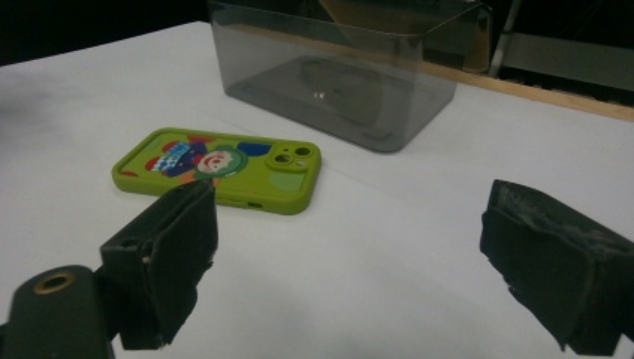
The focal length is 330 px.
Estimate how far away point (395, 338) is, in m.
0.160
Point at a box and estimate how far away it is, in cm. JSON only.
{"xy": [322, 59], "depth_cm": 26.4}
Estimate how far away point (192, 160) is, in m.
0.255
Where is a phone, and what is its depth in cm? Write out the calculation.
Location: (260, 169)
Edges: (121, 158), (316, 180)
Size in pixels = sqrt((316 - 121)**2 + (180 - 158)**2) = 196 px
Actual size ~ 15.6 cm
Depth = focal length * actual size / size in pixels = 330 * 15.6 / 196 = 26.3 cm
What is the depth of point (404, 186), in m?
0.248
